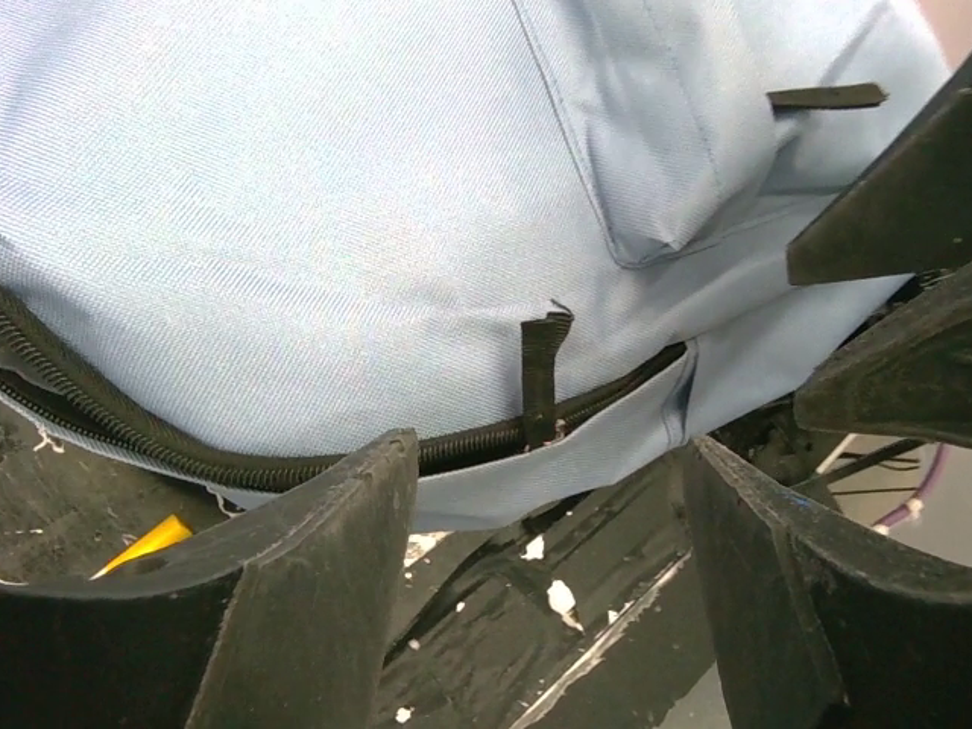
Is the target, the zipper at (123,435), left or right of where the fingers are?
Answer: left
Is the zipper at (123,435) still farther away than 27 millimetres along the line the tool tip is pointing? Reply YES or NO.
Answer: NO
